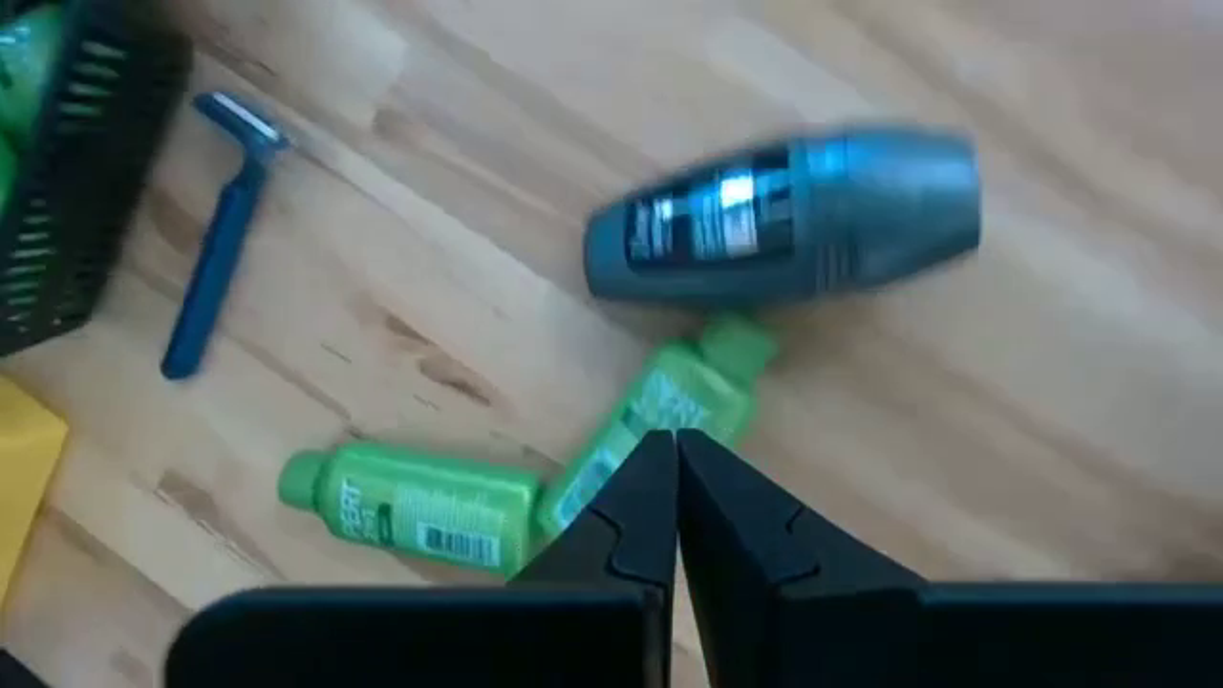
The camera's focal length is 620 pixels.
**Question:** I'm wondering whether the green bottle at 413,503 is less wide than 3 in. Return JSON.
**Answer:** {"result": true}

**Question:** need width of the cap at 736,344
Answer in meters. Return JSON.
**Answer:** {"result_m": 0.021}

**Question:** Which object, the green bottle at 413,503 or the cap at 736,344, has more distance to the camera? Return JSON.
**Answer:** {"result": "green bottle"}

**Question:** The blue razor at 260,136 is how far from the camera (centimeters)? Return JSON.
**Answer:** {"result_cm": 21.1}

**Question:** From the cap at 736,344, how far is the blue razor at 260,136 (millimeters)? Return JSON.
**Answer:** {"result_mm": 176}

